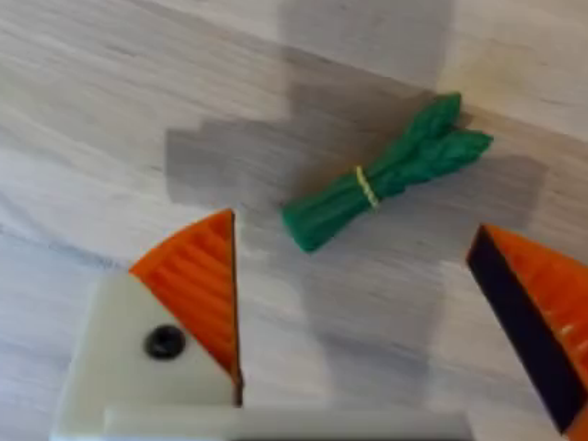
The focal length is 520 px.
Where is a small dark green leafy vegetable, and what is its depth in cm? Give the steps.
Pixel: (386, 173)
Edge pixels: (295, 242), (457, 127)
Apparent span = √((457 - 295)² + (242 - 127)²) = 199 px
True span ≈ 9.3 cm
Distance from the camera = focal length × true span / apparent span = 520 × 9.3 / 199 = 24.3 cm
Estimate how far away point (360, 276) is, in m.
0.28
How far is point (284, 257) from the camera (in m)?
0.28
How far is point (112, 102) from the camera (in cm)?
25.7
